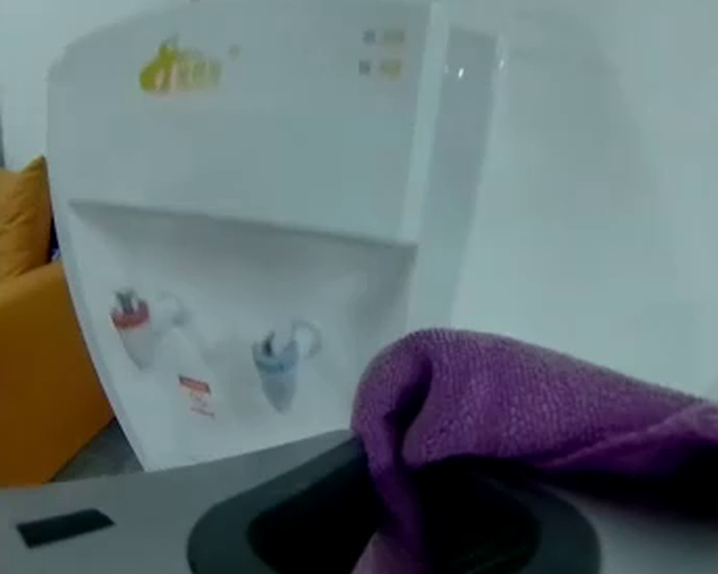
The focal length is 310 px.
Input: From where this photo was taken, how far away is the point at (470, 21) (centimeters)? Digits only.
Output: 37.0
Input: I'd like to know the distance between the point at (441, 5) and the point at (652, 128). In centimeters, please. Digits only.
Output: 39.3
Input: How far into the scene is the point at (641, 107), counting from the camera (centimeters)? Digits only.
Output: 33.5
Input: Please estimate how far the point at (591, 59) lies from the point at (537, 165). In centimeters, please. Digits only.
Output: 20.0
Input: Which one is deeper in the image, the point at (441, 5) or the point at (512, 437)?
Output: point at (441, 5)
